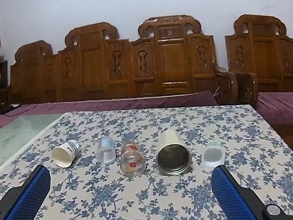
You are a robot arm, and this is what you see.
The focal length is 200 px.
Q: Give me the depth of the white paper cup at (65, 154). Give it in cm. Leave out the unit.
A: 57.3
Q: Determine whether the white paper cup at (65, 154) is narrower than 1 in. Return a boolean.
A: false
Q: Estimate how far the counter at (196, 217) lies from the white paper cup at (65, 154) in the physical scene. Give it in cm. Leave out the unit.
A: 41.2
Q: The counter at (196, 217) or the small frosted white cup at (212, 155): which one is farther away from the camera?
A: small frosted white cup
